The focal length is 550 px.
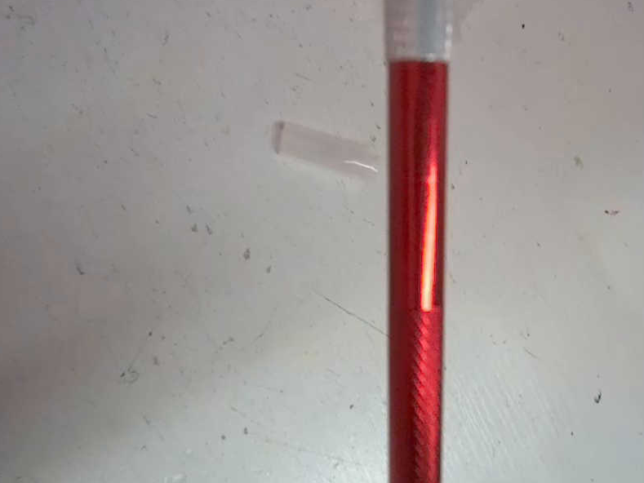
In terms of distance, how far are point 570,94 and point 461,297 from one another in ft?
0.455

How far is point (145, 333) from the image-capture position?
192 mm

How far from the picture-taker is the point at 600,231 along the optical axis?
28.7 cm

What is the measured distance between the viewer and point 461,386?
23.5 cm

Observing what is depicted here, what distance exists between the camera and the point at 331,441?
0.684ft

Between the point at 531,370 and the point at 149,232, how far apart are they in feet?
0.587

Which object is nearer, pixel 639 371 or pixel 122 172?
pixel 122 172

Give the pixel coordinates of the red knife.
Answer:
[414,294]

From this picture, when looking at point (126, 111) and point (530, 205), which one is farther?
point (530, 205)

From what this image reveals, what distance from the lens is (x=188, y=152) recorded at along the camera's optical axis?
0.208 m

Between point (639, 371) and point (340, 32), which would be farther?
point (639, 371)

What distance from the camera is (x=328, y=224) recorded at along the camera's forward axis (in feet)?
0.735

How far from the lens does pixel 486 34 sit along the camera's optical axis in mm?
277

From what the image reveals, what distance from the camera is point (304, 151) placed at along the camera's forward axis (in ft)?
0.736

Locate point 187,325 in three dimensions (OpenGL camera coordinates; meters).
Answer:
(-0.044, -0.027, -0.197)

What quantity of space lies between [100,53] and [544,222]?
0.207 m

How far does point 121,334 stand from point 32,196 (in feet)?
0.157

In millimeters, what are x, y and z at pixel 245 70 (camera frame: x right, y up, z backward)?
(-28, 61, -222)
